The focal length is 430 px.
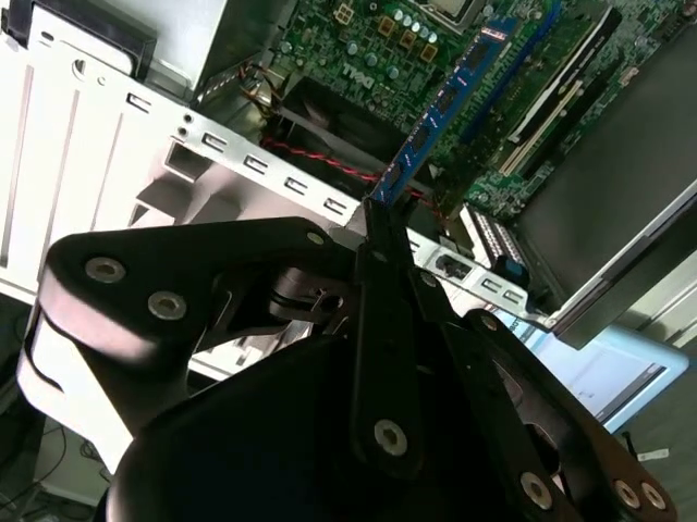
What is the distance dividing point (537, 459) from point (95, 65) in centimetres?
22.3

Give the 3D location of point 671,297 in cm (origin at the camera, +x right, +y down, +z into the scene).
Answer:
(33.5, 4.0, 44.0)

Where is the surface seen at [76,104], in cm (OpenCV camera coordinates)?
(-23.2, -13.2, 36.6)

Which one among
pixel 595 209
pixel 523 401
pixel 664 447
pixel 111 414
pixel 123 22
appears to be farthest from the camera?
pixel 664 447

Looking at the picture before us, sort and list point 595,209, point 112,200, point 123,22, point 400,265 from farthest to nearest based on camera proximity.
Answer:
1. point 112,200
2. point 595,209
3. point 123,22
4. point 400,265

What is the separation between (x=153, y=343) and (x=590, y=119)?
0.372 m

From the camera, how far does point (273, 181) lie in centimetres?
21.3

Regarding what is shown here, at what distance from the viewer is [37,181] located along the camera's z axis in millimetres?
407

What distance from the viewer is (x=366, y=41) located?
318 millimetres

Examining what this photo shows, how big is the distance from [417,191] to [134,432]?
18.9 centimetres

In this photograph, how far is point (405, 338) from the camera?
0.289 ft

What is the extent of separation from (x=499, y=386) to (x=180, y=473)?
0.202ft

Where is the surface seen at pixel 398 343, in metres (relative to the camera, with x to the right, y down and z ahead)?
(0.010, 0.017, 0.086)

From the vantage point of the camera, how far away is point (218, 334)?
0.095 m

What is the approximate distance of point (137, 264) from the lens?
7.8 centimetres

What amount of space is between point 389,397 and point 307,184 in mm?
156

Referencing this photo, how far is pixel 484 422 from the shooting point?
0.075m

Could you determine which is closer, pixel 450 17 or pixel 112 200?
pixel 450 17

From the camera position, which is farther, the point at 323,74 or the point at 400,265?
the point at 323,74

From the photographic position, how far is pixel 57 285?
0.226 feet

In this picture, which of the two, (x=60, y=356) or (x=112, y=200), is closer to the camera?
(x=60, y=356)

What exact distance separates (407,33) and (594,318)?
0.228 meters

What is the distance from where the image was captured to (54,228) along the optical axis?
0.436m
